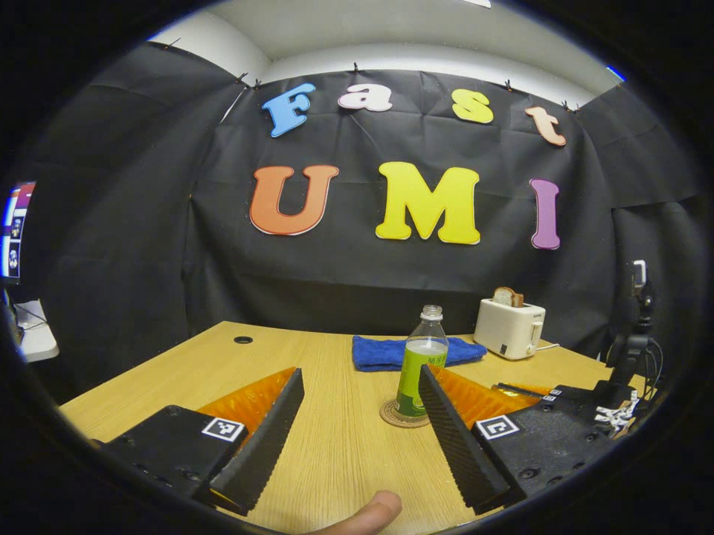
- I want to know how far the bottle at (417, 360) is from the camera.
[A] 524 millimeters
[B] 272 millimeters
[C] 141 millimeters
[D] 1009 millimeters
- B
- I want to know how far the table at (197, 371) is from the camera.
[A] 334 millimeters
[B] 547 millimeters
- A
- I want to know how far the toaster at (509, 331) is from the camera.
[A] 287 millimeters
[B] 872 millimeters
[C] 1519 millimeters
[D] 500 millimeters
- D
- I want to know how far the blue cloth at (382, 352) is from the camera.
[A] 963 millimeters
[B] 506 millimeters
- B
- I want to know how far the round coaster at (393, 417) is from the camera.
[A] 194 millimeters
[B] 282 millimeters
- B
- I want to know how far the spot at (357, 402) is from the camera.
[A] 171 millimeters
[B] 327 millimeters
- B
